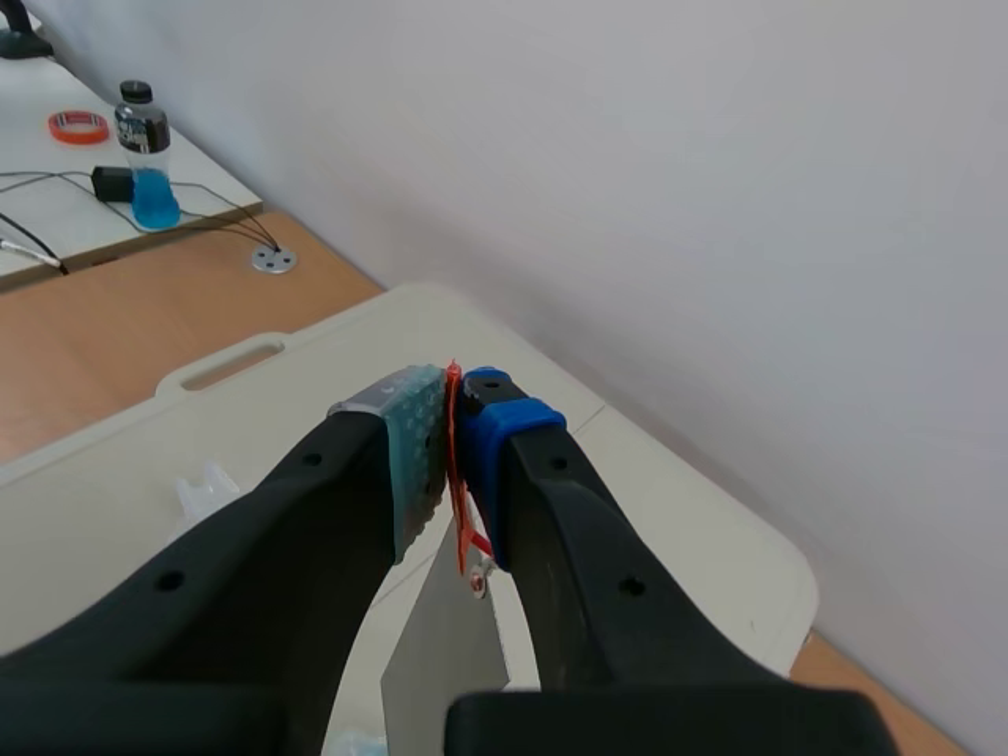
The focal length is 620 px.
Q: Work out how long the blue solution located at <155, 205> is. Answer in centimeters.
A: 9.1 cm
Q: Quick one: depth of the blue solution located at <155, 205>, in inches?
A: 38.7 in
